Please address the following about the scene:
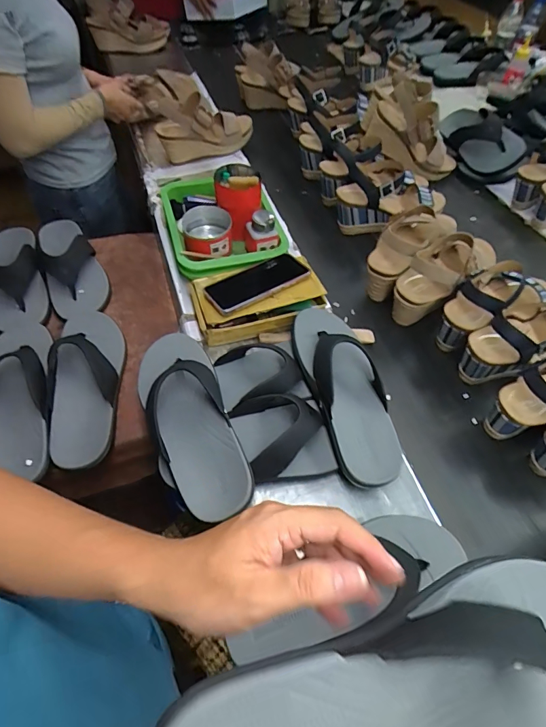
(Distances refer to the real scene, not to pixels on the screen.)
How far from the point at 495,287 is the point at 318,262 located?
35.6cm

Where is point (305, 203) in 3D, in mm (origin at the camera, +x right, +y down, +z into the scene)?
(76, -377, 943)

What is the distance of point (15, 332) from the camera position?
27.44 inches

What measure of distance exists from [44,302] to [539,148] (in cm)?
104.9

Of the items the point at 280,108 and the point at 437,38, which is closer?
the point at 280,108

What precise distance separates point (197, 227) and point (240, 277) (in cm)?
14.8

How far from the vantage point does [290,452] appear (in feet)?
1.60

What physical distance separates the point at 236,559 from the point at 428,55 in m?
1.64

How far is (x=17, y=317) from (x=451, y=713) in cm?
80.1

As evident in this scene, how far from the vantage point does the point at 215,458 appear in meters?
0.46

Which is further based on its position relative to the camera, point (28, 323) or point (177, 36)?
point (177, 36)

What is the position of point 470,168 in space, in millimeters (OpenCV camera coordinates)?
(480, -473, 972)

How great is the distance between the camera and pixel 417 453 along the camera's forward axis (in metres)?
0.63

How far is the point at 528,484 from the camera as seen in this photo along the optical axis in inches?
22.53

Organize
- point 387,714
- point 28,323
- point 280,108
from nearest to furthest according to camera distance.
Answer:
point 387,714 → point 28,323 → point 280,108

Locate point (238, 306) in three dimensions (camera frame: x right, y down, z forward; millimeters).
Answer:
(-53, -86, 610)

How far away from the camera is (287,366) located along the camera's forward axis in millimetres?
535

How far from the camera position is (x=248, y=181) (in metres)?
0.69

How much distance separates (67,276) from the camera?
2.528 feet

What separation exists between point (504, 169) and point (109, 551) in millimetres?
1093

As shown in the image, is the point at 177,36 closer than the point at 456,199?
No

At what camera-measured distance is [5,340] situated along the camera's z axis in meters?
0.69

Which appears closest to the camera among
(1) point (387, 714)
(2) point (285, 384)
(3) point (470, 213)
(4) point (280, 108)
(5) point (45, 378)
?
(1) point (387, 714)
